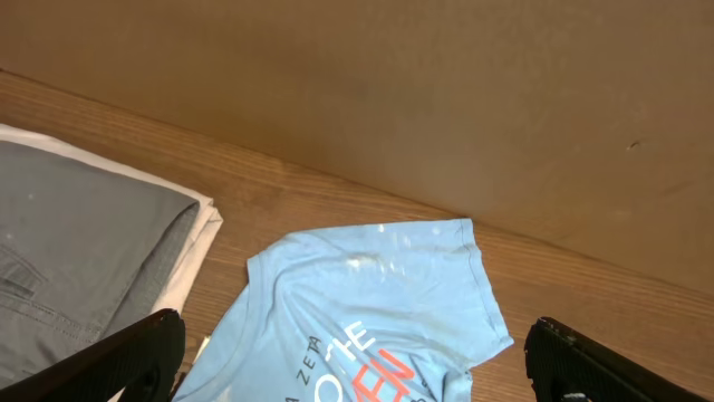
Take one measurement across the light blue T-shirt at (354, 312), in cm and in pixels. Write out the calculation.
Actual size ≈ 35.9 cm
Endpoints: (224, 316), (498, 309)
Apparent size = √((498 − 224)² + (316 − 309)²) = 274 px
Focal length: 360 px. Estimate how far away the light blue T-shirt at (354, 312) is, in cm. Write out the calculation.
Depth = focal length × actual size ÷ apparent size = 360 × 35.9 ÷ 274 = 47.2 cm
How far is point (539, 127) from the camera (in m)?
0.36
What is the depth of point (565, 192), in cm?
45.1
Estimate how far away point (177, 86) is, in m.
0.42
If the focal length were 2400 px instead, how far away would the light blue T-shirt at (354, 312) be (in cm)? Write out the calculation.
Depth = focal length × actual size ÷ apparent size = 2400 × 35.9 ÷ 274 = 314.5 cm
